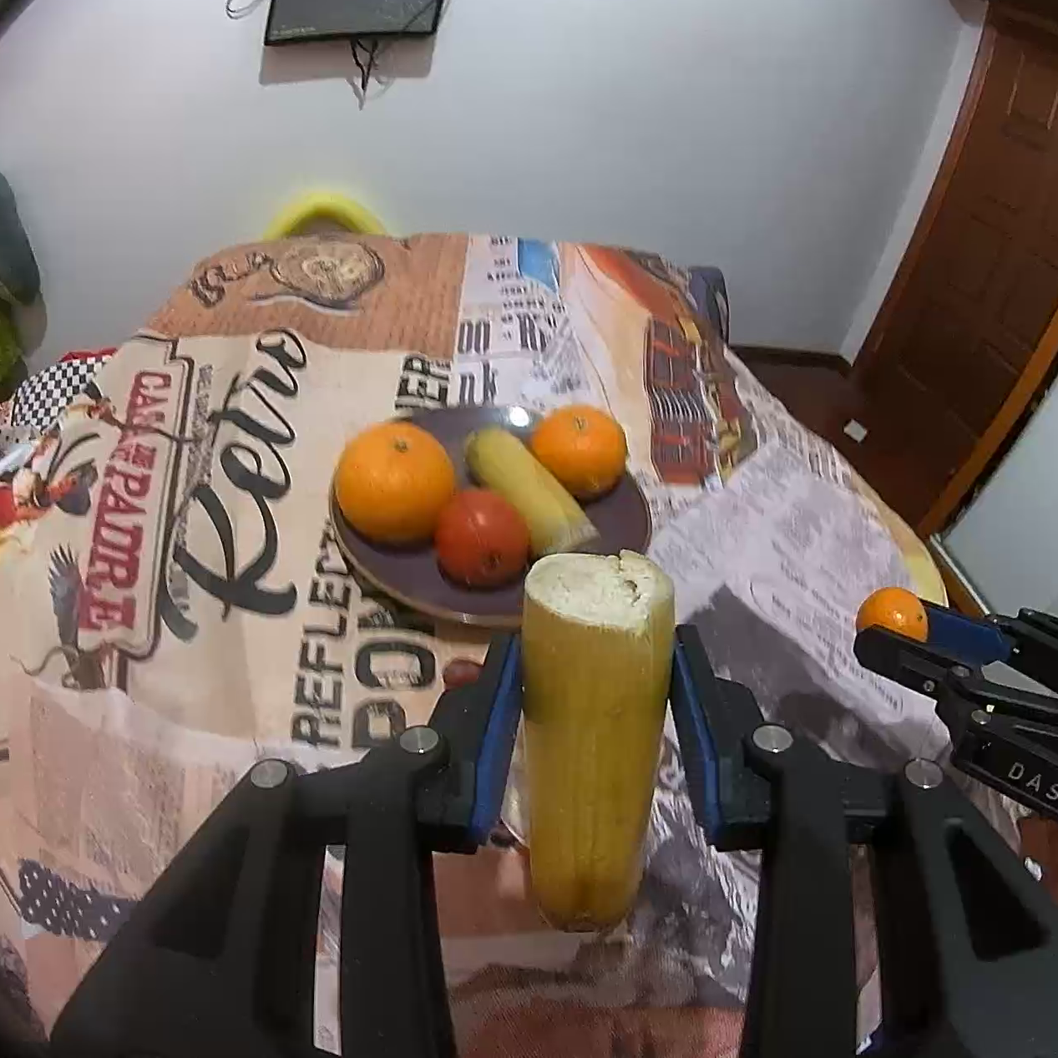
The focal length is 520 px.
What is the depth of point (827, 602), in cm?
32.4
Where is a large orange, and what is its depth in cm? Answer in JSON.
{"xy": [395, 475], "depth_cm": 24.4}
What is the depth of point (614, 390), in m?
0.434
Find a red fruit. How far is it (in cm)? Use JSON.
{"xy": [478, 532], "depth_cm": 24.1}
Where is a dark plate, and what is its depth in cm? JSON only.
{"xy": [404, 573], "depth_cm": 25.1}
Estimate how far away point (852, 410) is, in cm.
191.8
